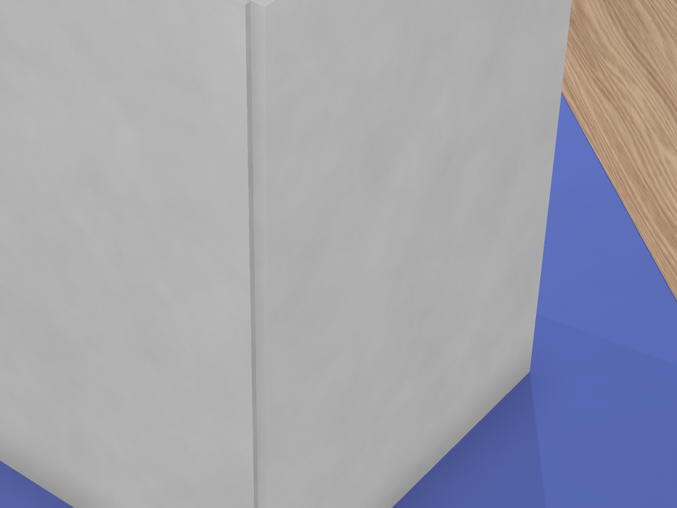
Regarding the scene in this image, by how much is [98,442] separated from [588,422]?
34.1cm

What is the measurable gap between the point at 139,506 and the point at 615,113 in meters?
2.017

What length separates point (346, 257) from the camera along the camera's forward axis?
1.014 metres

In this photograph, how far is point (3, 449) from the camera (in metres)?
1.222

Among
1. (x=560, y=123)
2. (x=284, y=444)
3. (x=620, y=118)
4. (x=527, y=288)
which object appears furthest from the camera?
(x=620, y=118)

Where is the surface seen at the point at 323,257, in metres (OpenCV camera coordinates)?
(-0.008, 0.002, 0.992)

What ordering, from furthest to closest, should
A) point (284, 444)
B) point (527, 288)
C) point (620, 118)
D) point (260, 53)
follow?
1. point (620, 118)
2. point (527, 288)
3. point (284, 444)
4. point (260, 53)

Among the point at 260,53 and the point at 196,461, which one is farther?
the point at 196,461

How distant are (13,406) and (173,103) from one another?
13.28 inches

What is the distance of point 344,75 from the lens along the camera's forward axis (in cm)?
93.2

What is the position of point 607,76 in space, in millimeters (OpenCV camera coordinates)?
(448, -296, 3125)

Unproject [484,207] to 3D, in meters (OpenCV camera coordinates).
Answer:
(0.088, -0.028, 1.132)

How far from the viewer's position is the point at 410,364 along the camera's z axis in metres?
1.139

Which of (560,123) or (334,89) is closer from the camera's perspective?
(334,89)

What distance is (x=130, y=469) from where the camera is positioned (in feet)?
3.714

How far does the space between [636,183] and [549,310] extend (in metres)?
1.584

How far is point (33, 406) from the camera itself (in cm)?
116.7

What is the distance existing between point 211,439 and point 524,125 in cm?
26.8

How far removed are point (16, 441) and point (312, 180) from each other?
0.358 metres

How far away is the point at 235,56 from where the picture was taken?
34.39 inches

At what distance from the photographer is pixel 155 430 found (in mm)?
1090

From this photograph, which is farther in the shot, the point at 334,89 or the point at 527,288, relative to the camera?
the point at 527,288

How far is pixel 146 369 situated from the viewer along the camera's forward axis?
1.062m
